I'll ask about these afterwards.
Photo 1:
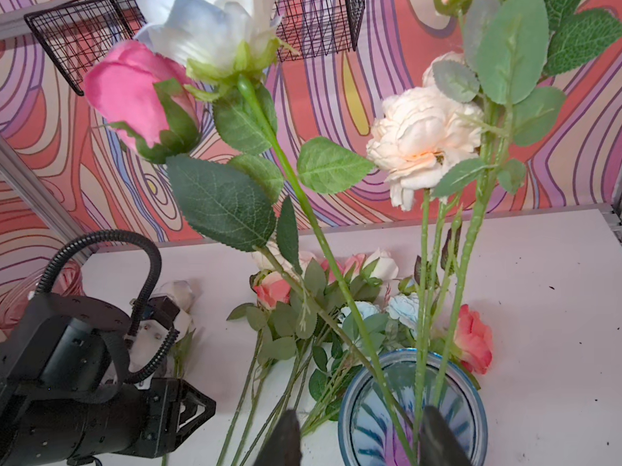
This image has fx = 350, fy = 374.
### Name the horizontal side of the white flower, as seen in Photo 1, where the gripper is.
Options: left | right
left

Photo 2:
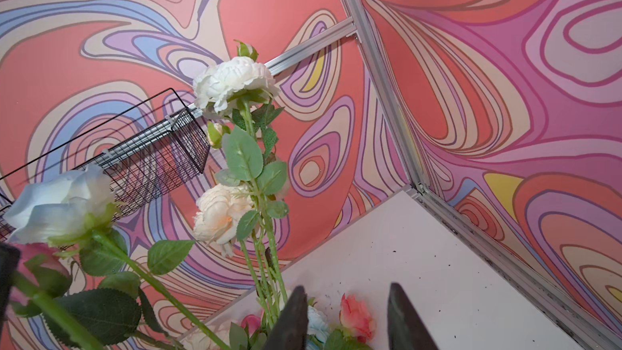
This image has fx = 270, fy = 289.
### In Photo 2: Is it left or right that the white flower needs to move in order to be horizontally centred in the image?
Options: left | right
right

